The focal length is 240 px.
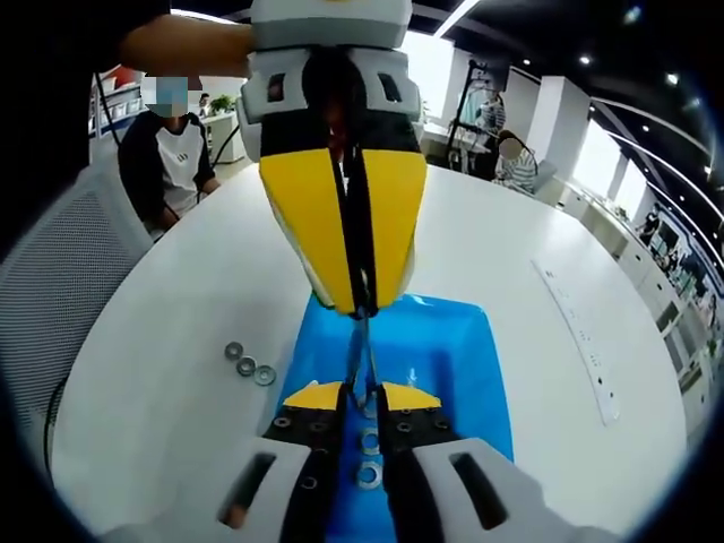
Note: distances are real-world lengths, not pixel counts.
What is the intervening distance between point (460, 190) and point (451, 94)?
4.00m

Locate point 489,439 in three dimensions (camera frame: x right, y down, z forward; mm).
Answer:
(72, 93, 99)

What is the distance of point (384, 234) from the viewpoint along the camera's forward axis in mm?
63

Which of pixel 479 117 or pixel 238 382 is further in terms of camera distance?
pixel 479 117

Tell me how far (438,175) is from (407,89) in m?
0.57

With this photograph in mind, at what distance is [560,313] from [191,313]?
433mm

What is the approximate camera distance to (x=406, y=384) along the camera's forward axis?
0.528 ft

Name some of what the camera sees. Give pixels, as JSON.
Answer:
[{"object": "tweezers", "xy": [361, 345]}]

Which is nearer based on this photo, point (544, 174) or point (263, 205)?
point (263, 205)

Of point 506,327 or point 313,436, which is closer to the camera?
point 313,436

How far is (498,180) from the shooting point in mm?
1823

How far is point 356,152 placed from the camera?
0.07m

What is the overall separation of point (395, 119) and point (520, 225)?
0.50 meters

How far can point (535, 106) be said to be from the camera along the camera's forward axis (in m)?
2.57

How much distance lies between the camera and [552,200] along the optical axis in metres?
2.76

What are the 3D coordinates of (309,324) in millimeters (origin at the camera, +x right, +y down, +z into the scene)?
(-32, 28, 137)

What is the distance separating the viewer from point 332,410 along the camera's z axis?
0.08m

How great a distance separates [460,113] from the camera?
137.6 centimetres
